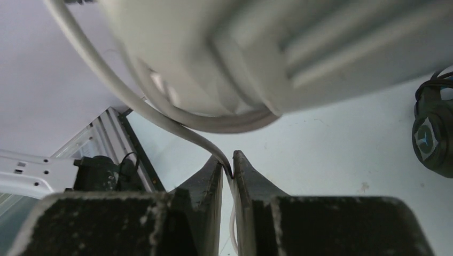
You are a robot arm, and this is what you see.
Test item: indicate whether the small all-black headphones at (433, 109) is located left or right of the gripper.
right

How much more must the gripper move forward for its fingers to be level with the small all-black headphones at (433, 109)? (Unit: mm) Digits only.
119

